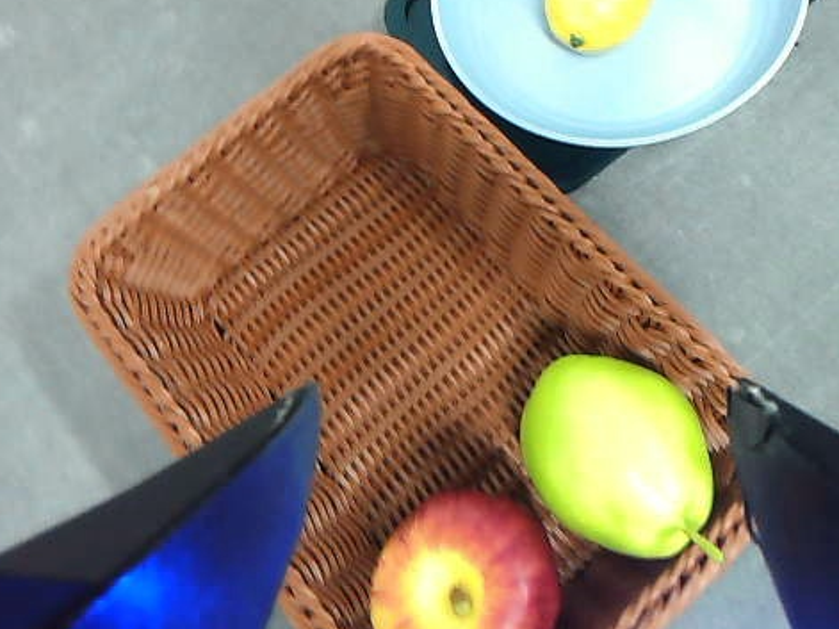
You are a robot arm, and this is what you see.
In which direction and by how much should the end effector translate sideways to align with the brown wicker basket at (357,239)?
0.089 m to the left
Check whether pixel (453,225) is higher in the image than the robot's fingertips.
Yes
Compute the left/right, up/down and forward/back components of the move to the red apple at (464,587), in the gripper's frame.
0.023 m to the left, then 0.155 m down, then 0.125 m forward
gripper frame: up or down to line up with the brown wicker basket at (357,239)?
Down
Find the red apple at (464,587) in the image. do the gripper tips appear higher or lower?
Higher
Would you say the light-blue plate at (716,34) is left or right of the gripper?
Right
